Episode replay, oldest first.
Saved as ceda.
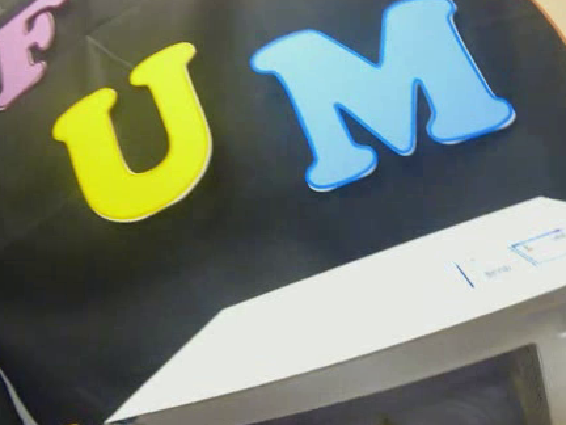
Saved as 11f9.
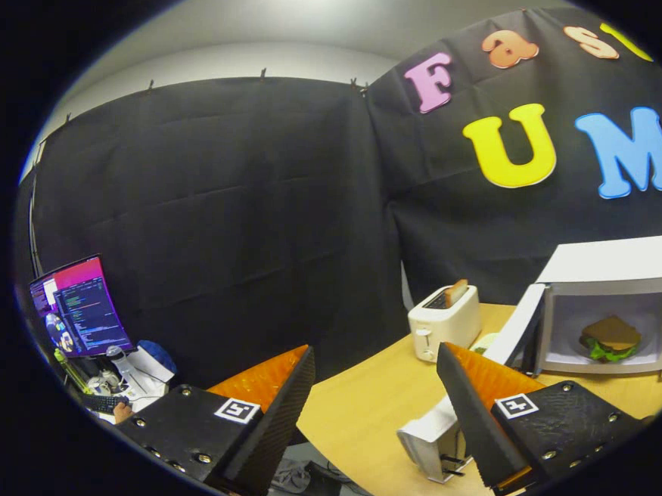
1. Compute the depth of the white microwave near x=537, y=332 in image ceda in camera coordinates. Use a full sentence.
The distance from the camera to the white microwave near x=537, y=332 in image ceda is 16cm.
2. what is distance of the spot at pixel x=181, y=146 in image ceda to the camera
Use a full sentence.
In camera coordinates, the spot at pixel x=181, y=146 in image ceda has a depth of 71cm.
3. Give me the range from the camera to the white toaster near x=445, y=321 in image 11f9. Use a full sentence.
The white toaster near x=445, y=321 in image 11f9 appears at a camera distance of 46cm.
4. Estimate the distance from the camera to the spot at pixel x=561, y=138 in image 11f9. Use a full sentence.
Looking through the camera, the spot at pixel x=561, y=138 in image 11f9 is about 42cm away.
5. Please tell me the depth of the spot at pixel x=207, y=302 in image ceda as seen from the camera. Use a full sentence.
The photo places the spot at pixel x=207, y=302 in image ceda at a depth of 70cm.
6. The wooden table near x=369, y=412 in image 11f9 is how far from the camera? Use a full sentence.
The camera depth at the wooden table near x=369, y=412 in image 11f9 is 39cm.
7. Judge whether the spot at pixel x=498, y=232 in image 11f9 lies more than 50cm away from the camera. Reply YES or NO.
YES
